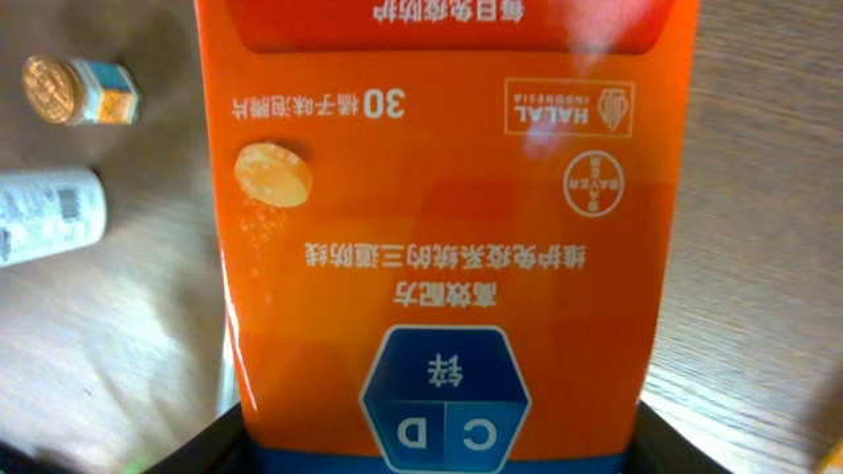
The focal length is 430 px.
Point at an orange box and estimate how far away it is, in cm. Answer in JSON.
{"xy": [445, 145], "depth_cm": 5.6}
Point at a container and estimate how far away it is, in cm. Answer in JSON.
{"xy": [50, 198], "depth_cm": 31.0}
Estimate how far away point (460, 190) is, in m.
0.06
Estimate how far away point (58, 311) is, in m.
0.40
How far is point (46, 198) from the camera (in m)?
0.31
